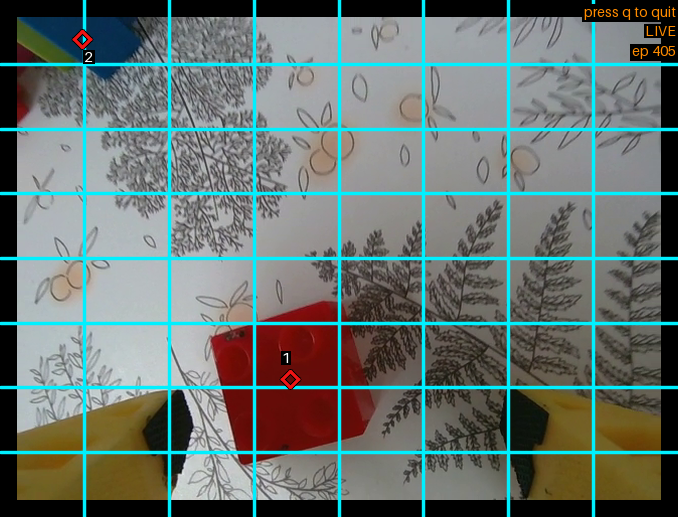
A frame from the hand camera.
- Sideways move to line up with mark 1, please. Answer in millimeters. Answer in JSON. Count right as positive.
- {"right_mm": -13}
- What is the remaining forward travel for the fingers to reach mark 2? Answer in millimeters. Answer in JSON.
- {"estimate_mm": 70}
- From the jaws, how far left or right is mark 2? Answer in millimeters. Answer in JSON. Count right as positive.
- {"right_mm": -82}
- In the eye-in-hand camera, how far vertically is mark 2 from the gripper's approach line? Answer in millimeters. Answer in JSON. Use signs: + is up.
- {"up_mm": 82}
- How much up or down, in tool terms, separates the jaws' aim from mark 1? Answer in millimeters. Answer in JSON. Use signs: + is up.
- {"up_mm": 9}
